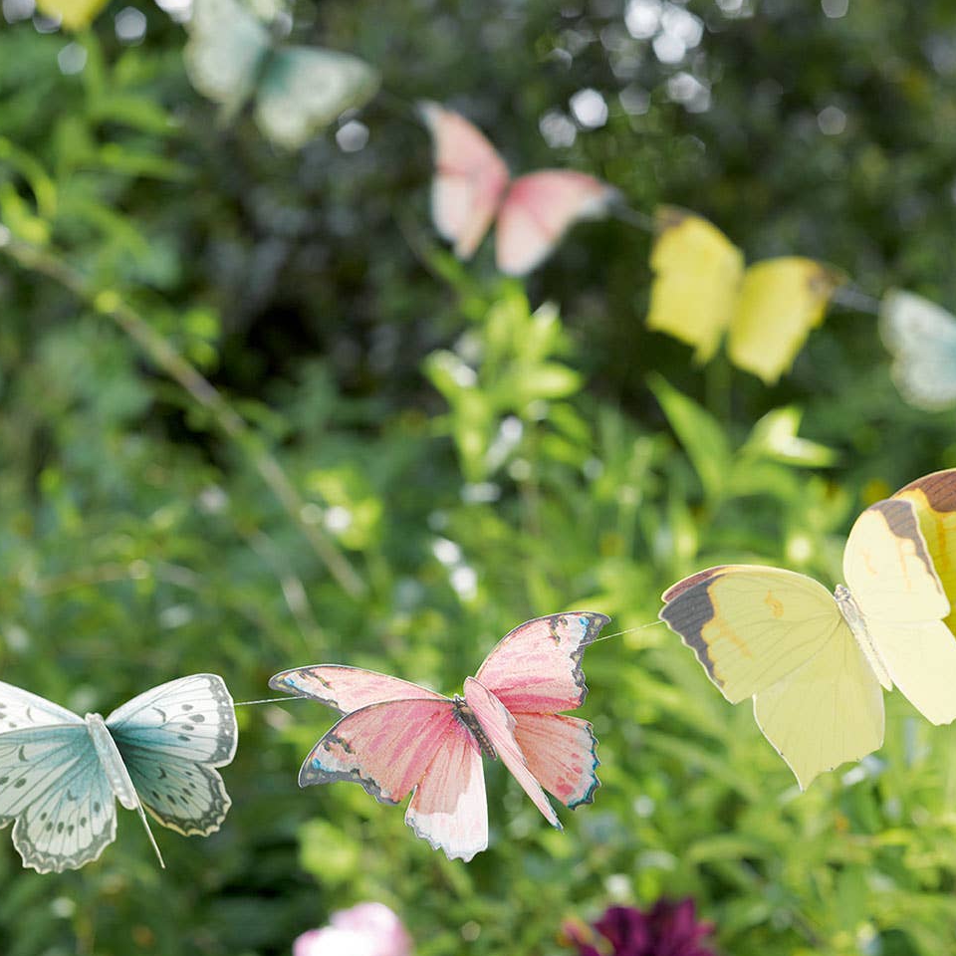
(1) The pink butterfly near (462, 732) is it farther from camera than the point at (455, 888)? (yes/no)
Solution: No
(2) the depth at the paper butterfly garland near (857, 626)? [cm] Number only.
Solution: 56.6
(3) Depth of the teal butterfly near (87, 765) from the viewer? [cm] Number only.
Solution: 58.0
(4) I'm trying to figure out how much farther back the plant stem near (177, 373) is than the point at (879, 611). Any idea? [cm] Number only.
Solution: 50.5
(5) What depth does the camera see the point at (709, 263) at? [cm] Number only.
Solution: 90.3
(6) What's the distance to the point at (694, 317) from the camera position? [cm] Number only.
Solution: 91.6
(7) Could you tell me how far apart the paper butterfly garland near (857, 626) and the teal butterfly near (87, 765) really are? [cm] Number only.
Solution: 25.1
